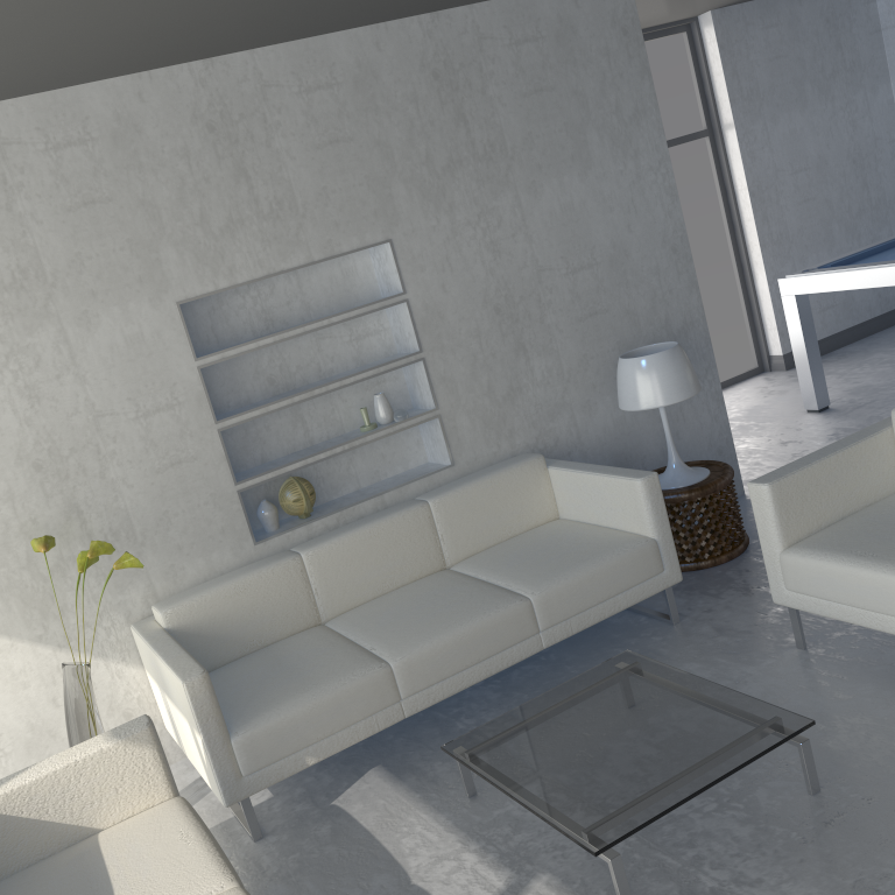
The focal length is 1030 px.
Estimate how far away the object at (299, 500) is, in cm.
422.6
